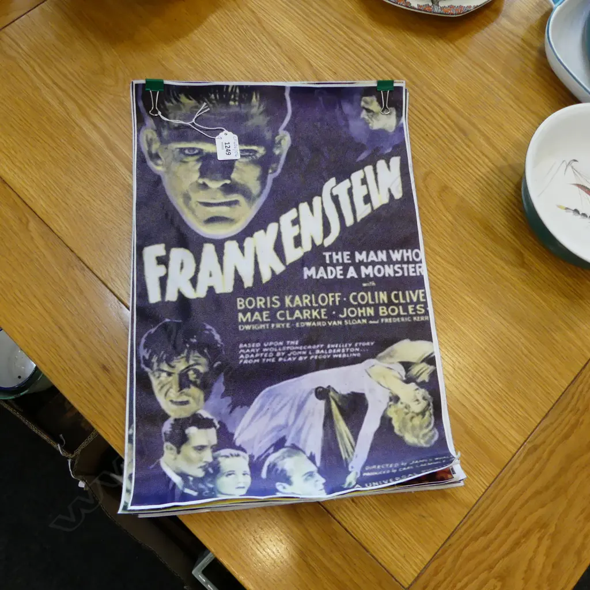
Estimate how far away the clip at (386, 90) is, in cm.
75.4
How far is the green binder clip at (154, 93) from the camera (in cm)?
71.2
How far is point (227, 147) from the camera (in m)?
0.702
